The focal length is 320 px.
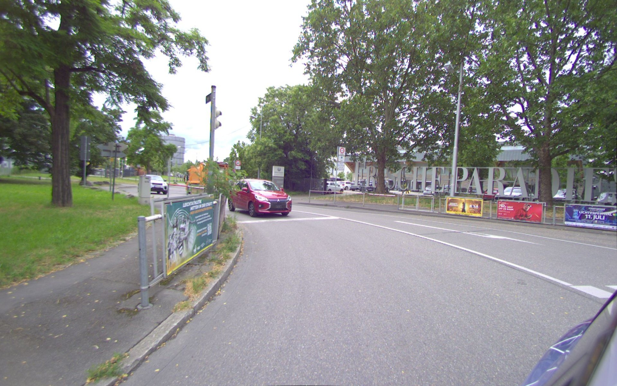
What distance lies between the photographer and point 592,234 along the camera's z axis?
1061 cm

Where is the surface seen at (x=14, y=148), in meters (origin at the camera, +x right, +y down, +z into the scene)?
(-21.34, -2.89, 23.45)

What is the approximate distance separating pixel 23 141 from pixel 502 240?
27061 millimetres

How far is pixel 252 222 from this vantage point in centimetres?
1080

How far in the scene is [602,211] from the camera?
13285 mm

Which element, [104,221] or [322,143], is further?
[322,143]

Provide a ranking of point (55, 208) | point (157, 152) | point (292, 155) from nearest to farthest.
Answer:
point (55, 208), point (292, 155), point (157, 152)

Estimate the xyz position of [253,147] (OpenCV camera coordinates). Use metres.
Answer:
(-5.61, -4.46, 35.13)

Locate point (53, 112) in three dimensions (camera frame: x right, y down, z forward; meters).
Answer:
(-7.68, -2.26, 9.78)

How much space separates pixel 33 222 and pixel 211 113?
439cm

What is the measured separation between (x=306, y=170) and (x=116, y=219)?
3771 cm

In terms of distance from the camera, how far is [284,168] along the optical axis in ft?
120

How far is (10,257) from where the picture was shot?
4.46m

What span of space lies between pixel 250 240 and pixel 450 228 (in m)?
6.59

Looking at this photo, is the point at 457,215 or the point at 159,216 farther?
the point at 457,215

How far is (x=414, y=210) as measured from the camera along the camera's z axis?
19014 mm

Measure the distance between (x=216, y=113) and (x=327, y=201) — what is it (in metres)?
17.4

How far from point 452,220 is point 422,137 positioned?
1504cm

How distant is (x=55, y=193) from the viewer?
32.7ft

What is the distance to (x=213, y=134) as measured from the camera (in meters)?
7.86

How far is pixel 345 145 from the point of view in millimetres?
26159

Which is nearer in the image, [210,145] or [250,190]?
[210,145]

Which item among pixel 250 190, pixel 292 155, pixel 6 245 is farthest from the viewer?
pixel 292 155
